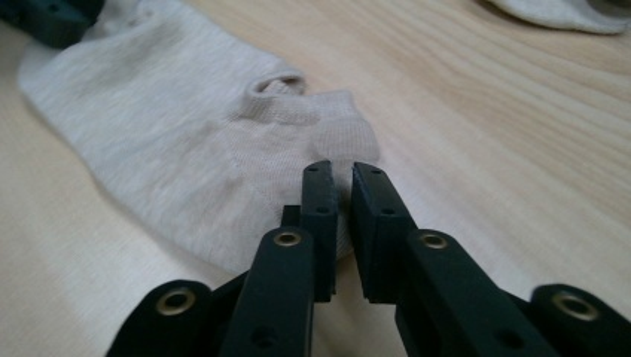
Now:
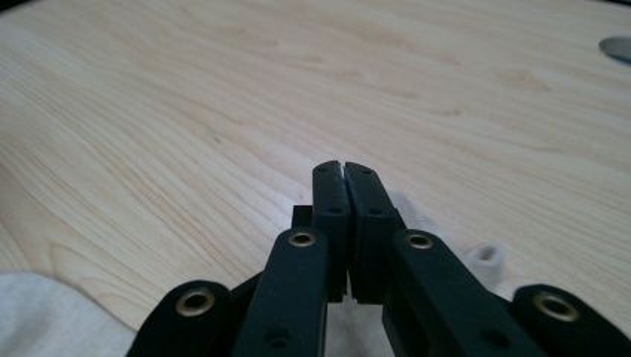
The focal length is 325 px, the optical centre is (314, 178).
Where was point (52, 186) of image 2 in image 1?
out of view
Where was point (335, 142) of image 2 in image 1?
out of view
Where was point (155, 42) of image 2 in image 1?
out of view
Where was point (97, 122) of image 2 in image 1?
out of view
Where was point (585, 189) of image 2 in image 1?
out of view
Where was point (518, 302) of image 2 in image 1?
on the gripper
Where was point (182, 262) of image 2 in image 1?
[298, 19]
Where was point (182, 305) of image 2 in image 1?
on the gripper
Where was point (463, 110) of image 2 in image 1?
out of view
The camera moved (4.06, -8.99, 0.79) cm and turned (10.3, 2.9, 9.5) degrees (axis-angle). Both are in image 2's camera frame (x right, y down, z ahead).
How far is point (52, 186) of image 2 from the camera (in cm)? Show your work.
Match in image 1: out of view, so can't triangulate
Estimated depth ≈ 19.8 cm
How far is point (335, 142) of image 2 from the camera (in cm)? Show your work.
Match in image 1: out of view, so can't triangulate
Estimated depth ≈ 21.2 cm
